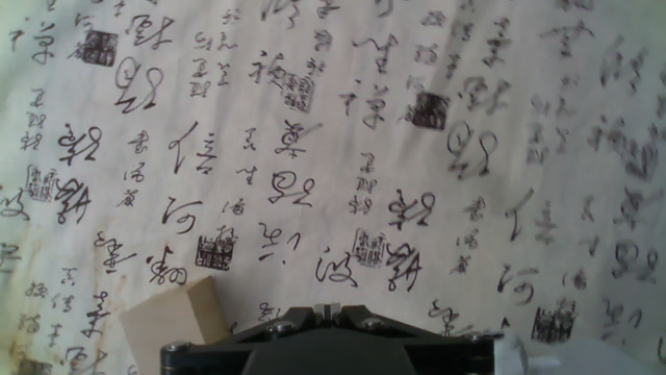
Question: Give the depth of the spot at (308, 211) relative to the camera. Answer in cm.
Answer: 40.7 cm

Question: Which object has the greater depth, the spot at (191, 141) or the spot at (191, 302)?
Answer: The spot at (191, 141)

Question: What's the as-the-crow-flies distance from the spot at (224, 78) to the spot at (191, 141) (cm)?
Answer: 6.2 cm

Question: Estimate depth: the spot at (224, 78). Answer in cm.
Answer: 41.3 cm

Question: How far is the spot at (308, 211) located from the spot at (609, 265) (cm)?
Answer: 25.8 cm

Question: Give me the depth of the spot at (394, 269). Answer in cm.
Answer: 40.6 cm

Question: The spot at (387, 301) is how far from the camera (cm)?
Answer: 40.4 cm

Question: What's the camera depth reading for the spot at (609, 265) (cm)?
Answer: 39.7 cm

